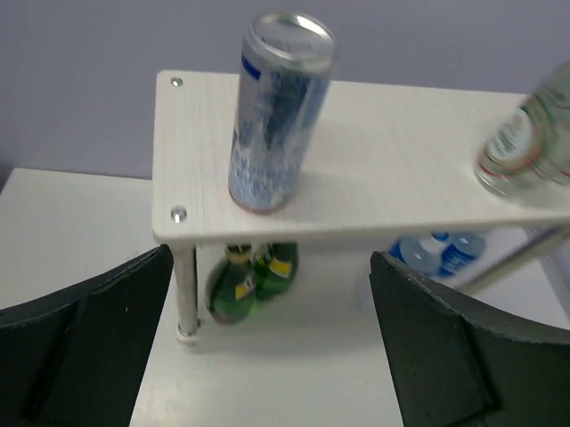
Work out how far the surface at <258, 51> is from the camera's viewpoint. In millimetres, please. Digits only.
178
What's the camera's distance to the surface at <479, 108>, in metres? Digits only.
0.430
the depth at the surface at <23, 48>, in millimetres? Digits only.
472
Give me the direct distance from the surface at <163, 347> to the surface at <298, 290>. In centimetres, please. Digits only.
22.4
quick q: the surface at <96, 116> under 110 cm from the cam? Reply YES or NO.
YES
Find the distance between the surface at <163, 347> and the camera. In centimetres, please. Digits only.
52.8
